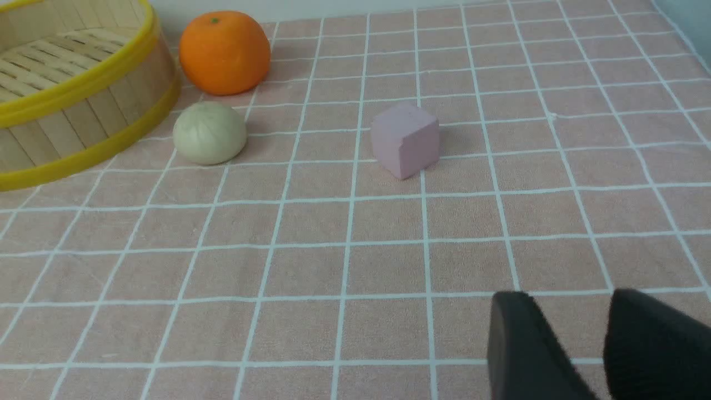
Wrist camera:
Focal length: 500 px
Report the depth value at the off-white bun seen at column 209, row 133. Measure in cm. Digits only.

36.9

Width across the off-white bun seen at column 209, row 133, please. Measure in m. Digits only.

0.053

